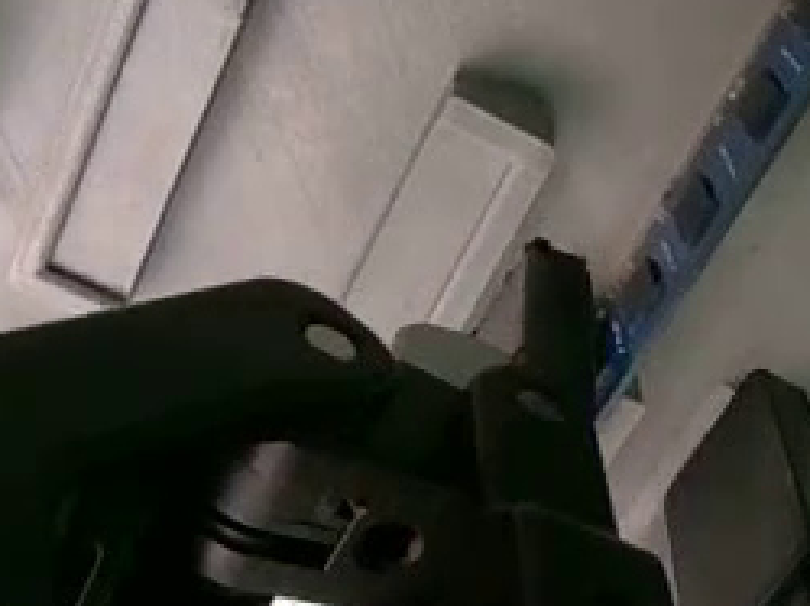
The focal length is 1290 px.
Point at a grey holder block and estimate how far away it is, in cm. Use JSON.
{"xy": [176, 11], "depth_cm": 17.5}
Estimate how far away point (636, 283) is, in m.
0.199
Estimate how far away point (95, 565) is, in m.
0.093
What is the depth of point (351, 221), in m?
0.201
